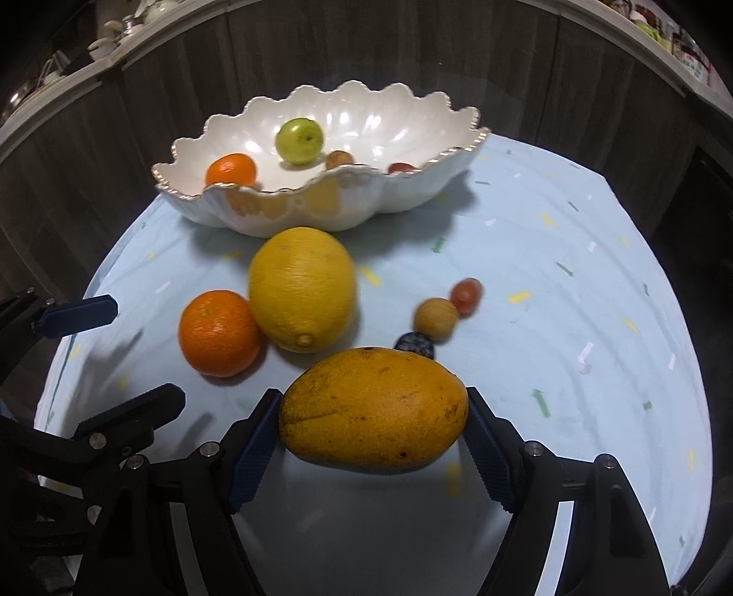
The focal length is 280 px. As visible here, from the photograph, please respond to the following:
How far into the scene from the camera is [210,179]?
0.610 ft

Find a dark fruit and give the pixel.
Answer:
(415, 345)

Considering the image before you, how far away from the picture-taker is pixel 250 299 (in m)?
0.12

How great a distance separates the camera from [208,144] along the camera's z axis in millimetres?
221

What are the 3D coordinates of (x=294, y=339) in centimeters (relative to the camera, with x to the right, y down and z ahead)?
(-3.1, 1.0, 11.2)

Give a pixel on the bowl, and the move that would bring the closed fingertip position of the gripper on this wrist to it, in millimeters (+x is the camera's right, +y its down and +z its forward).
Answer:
(440, 179), offset (40, -117, 20)

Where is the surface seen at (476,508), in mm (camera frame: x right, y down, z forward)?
(45, 82, 95)

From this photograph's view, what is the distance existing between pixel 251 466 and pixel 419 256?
151 millimetres

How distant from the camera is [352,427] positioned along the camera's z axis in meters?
0.09

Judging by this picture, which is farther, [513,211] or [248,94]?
[248,94]

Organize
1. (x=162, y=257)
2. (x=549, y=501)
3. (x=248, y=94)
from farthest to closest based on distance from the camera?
(x=248, y=94) > (x=162, y=257) > (x=549, y=501)

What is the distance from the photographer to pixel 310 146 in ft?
0.73

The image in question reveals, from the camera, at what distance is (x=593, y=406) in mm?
113

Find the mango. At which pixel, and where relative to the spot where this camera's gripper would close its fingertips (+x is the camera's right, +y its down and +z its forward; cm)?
(374, 411), offset (0.0, -0.5, -3.9)

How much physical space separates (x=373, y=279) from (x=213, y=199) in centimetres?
10.2

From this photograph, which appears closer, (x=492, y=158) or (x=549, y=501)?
(x=549, y=501)

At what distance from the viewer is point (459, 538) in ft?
0.29

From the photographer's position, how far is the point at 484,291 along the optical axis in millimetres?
160

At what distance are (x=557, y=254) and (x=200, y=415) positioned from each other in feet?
0.84

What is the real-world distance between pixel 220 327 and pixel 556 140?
61.7 cm
